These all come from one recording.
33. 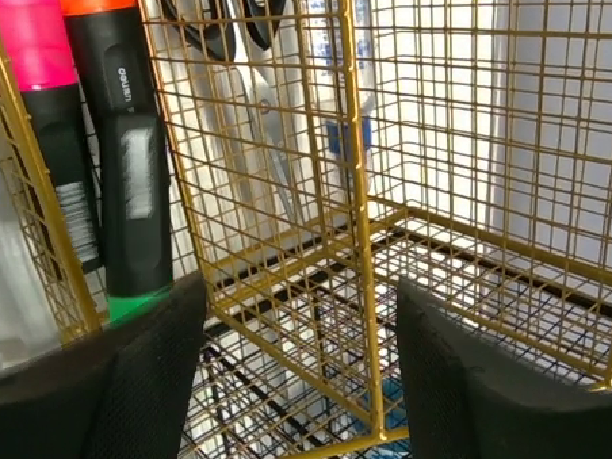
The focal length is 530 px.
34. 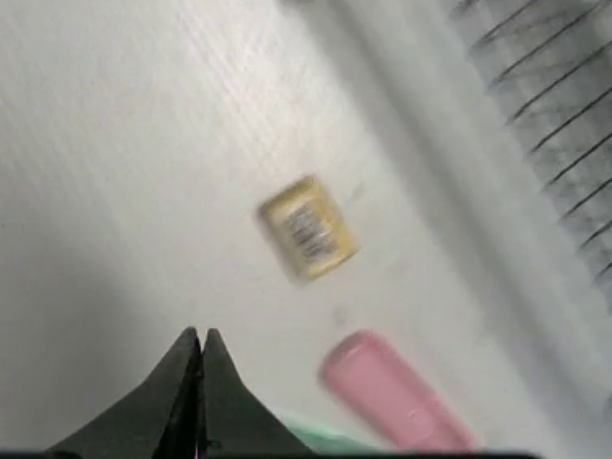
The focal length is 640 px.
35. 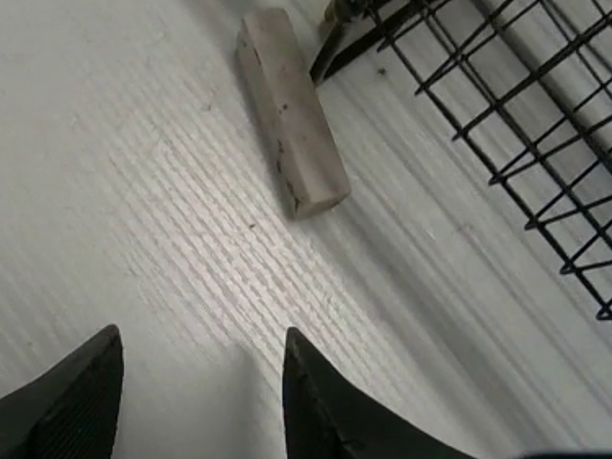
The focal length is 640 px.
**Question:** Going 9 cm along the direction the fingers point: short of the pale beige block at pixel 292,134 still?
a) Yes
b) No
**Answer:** b) No

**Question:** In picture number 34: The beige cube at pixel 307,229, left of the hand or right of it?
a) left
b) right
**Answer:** b) right

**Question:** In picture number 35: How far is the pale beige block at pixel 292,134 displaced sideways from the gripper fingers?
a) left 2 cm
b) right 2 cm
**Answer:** b) right 2 cm

